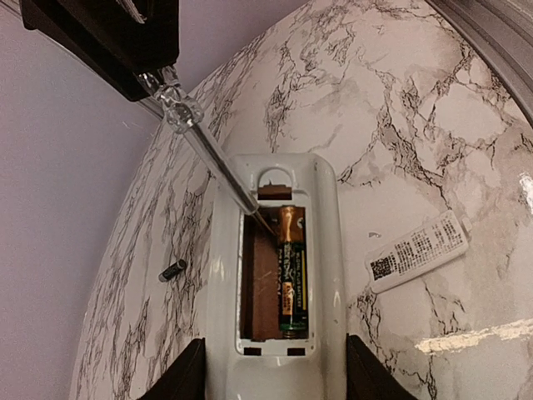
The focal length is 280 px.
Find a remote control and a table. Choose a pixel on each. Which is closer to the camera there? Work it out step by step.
Remote control: at (326, 276), depth: about 9.0 cm
Table: at (433, 125), depth: about 15.7 cm
Depths: 9.0 < 15.7
Closer: remote control
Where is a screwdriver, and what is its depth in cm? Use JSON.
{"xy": [209, 153], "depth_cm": 8.7}
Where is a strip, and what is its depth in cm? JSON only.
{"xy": [416, 251], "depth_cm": 12.8}
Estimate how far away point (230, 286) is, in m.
0.089
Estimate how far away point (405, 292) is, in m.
0.125
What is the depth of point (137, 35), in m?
0.067
